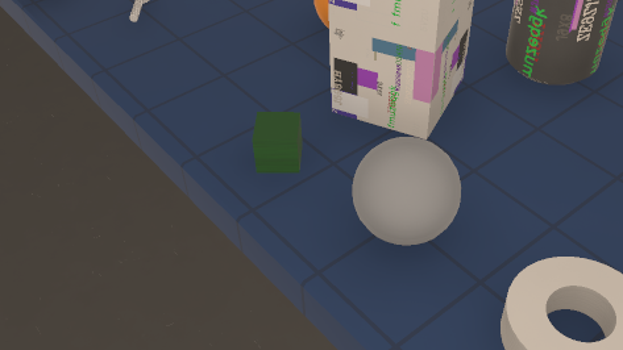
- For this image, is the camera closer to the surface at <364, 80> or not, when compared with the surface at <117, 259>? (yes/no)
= Yes
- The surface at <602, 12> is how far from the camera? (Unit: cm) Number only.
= 44.1
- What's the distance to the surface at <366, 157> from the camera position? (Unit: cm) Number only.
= 36.9
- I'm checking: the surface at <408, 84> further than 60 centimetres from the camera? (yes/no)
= No
